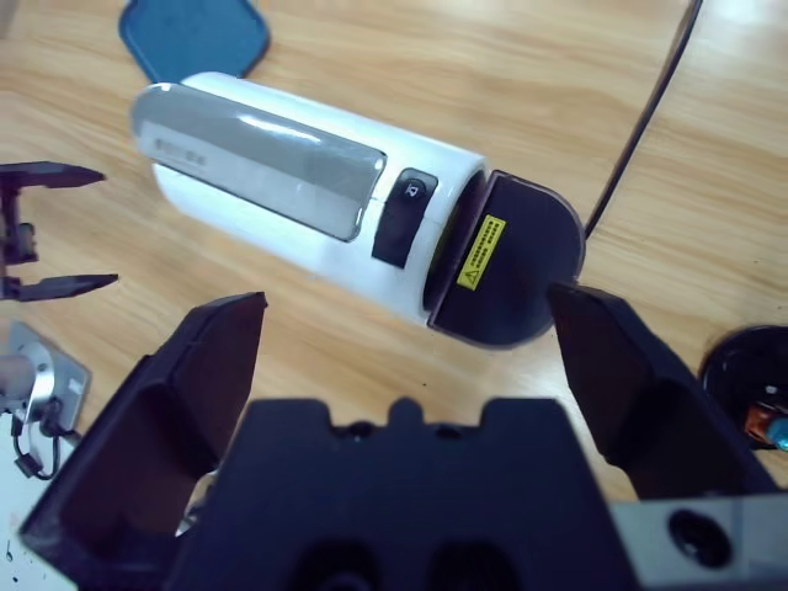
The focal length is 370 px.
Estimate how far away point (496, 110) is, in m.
0.384
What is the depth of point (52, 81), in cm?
55.2
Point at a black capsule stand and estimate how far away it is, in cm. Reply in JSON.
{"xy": [751, 383], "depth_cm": 31.5}
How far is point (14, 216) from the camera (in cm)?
30.4
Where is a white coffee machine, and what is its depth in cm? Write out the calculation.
Position in the image: (309, 185)
Endpoints: (315, 273), (386, 124)
Span in the image = sqrt((386 - 315)^2 + (273 - 124)^2) = 165 px
Real span: about 9.3 cm
Depth = focal length * real span / span in the image = 370 * 9.3 / 165 = 20.9 cm
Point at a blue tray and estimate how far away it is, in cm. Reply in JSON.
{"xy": [198, 30], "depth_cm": 47.9}
